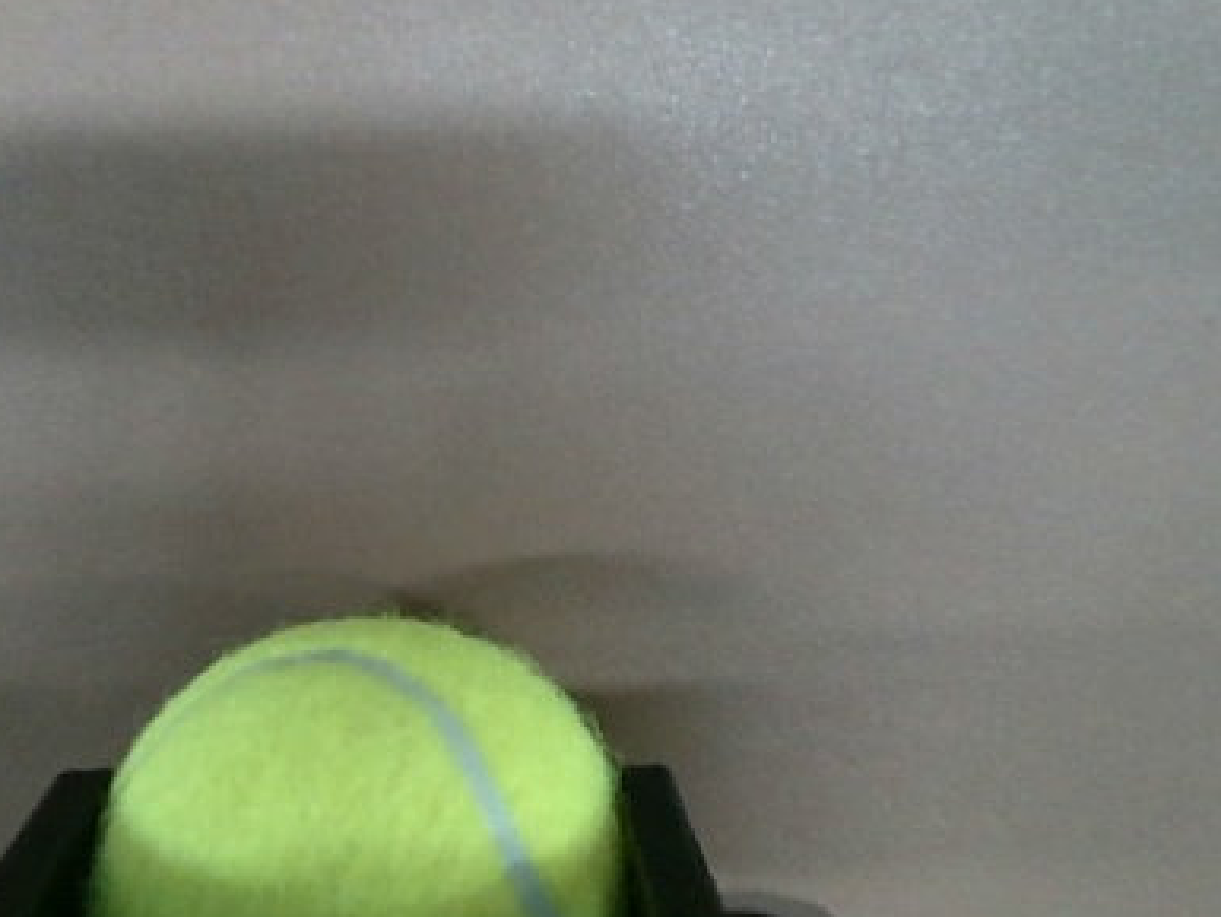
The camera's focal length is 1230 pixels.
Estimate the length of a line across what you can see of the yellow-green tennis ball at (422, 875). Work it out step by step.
Actual size: about 5.6 cm
Edge pixels: (96, 875), (620, 875)
Size in the image = 620 - 96 = 524 px
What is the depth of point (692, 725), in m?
0.173
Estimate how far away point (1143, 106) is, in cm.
15.7
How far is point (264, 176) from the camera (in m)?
0.163
